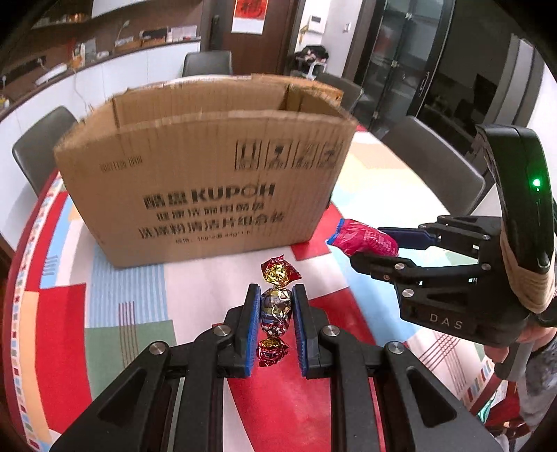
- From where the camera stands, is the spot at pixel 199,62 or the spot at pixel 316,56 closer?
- The spot at pixel 199,62, I think.
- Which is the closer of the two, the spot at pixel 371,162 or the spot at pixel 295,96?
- Pretty sure it's the spot at pixel 295,96.
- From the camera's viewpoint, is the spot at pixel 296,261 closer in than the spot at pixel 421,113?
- Yes
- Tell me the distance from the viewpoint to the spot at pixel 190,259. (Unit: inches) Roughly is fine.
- About 8 inches.
